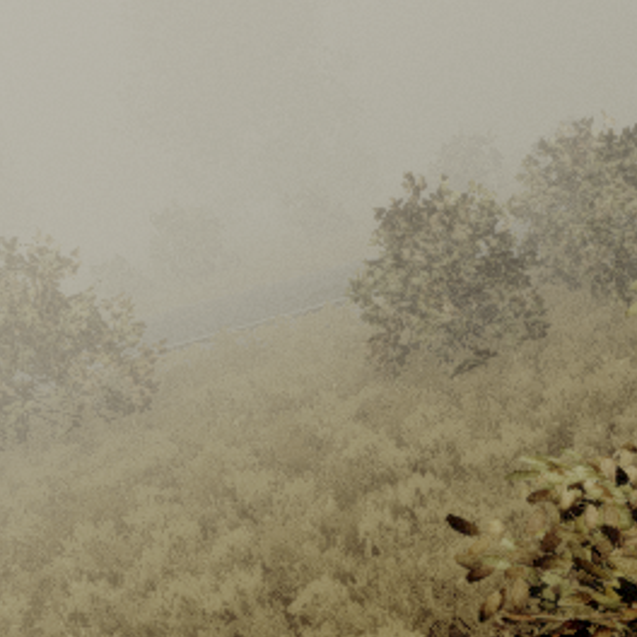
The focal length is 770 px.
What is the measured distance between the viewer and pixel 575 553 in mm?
2201

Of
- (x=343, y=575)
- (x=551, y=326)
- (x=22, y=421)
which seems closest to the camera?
(x=343, y=575)

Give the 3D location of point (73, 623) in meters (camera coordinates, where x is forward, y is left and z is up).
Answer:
(7.66, 2.24, -2.91)

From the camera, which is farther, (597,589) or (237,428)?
(237,428)

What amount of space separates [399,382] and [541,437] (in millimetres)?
3964

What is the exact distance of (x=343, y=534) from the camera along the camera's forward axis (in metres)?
7.37

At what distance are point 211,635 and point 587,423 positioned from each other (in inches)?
175

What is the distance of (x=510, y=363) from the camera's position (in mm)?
11344

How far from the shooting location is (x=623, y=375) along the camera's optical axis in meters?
9.04

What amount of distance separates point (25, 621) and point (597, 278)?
9.49 m

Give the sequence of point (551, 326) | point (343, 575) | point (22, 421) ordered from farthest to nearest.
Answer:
point (22, 421)
point (551, 326)
point (343, 575)

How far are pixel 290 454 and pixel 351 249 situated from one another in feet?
68.1

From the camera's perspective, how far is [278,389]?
12.6 metres

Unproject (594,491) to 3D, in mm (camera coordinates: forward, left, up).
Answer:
(2098, -801, -499)

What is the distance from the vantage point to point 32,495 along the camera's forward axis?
1109cm

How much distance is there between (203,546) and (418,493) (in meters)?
2.38

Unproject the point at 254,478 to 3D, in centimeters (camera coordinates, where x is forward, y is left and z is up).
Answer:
(928, 69, -192)

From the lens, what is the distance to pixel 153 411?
14.5 meters

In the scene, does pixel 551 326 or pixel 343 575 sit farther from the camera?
pixel 551 326

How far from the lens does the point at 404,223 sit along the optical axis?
36.2ft

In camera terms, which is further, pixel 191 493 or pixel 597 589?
pixel 191 493
